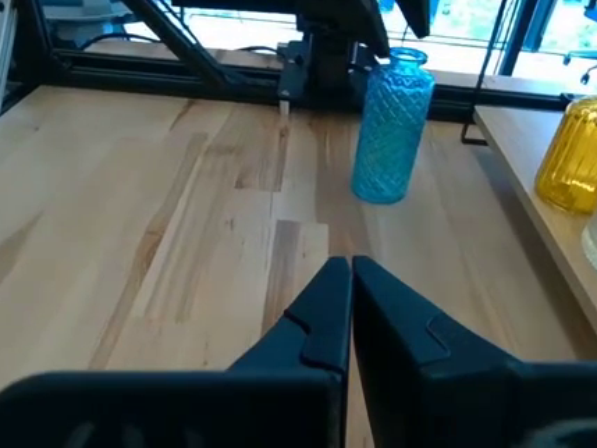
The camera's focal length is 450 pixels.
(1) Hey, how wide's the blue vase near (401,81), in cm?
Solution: 5.0 centimetres
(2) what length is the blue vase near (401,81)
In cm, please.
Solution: 13.8 centimetres
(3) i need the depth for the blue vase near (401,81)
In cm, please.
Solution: 35.4 centimetres
